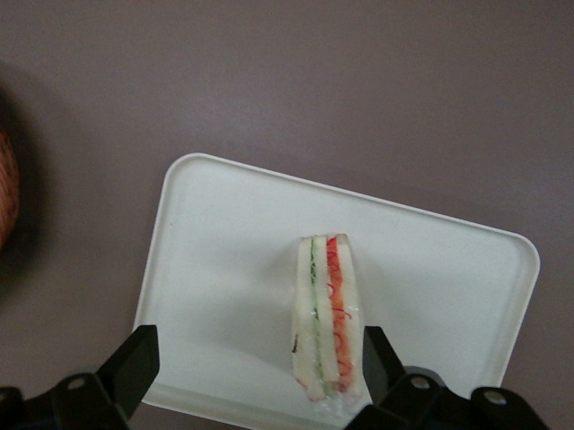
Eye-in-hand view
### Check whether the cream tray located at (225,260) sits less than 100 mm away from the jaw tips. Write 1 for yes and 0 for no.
0

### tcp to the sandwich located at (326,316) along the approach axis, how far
114 mm.

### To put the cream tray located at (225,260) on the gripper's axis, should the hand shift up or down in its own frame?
Down.

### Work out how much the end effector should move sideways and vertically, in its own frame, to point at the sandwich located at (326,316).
Right: 43 mm, down: 46 mm.

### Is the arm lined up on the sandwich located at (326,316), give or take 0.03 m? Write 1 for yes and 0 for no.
0

